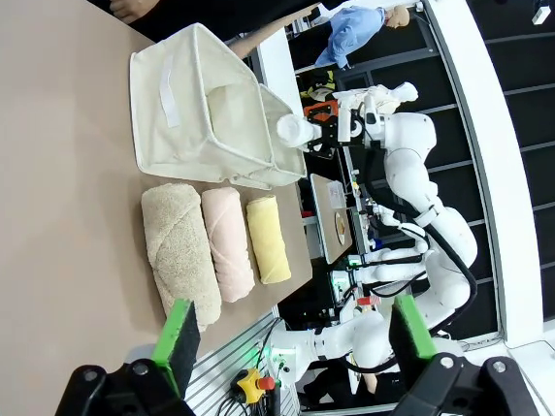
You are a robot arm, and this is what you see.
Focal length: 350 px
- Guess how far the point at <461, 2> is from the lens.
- 3.54 m
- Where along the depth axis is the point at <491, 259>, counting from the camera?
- 3.67 m
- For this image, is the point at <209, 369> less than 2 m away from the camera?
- yes
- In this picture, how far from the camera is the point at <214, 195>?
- 0.65 m
